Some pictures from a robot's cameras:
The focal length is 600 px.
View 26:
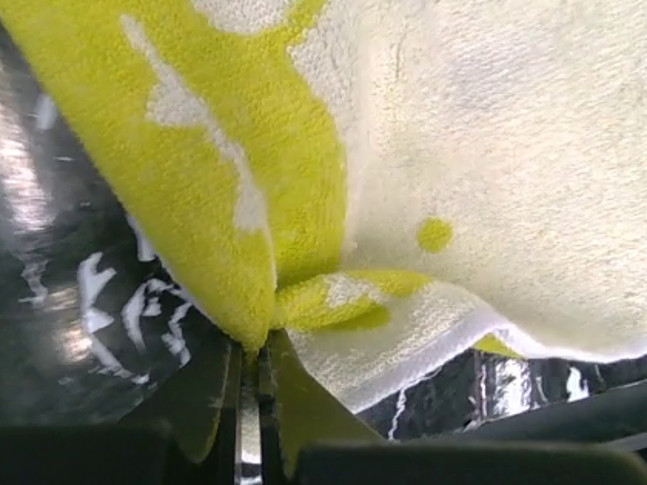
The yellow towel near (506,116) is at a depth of 6.1 in.
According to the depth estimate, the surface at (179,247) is 4.8 in from the camera.
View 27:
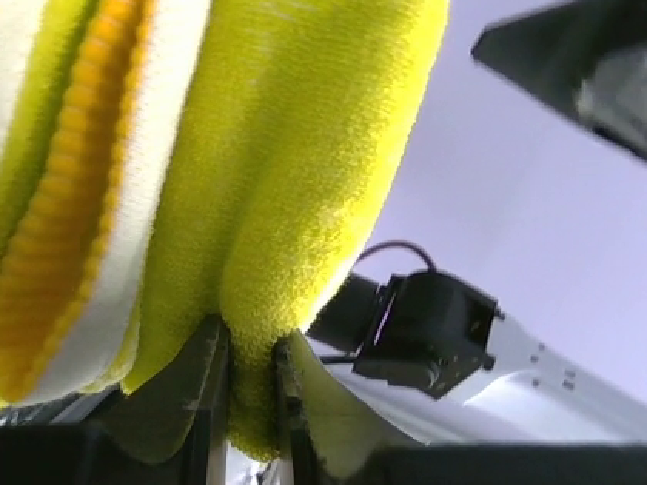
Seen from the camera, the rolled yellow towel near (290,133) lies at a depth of 5.0 in.
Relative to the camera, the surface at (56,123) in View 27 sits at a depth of 4.0 in.
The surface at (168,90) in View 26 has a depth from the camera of 4.6 in.
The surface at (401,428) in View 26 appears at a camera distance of 7.5 in.
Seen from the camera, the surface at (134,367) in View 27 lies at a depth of 5.4 in.
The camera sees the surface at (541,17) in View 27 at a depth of 9.8 in.
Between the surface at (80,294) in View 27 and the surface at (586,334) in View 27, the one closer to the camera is the surface at (80,294) in View 27.
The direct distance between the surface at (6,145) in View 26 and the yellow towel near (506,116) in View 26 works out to 4.8 in.
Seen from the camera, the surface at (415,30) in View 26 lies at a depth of 5.6 in.
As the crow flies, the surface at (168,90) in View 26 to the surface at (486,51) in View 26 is 3.0 in.
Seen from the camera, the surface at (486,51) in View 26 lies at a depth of 5.8 in.
